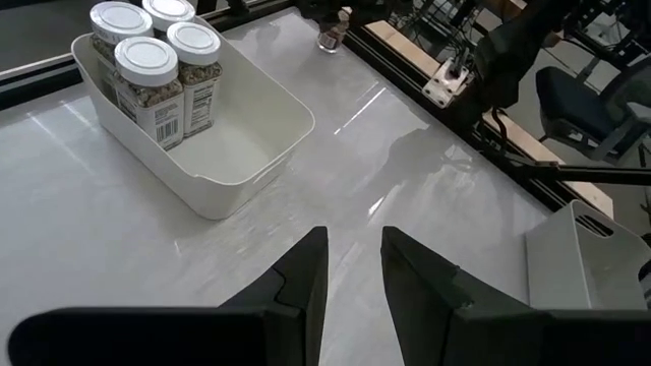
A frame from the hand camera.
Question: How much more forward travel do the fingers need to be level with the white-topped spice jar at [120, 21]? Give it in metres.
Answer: about 0.192 metres

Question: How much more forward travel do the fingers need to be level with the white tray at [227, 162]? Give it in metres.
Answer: about 0.248 metres

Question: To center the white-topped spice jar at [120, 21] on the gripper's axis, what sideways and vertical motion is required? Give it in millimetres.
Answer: 176 millimetres left / 90 millimetres up

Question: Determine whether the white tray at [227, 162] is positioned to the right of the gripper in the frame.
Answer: nope

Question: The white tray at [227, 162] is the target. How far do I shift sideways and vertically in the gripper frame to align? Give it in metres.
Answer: 0.120 metres left / 0.042 metres down

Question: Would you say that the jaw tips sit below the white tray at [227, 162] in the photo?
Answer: yep

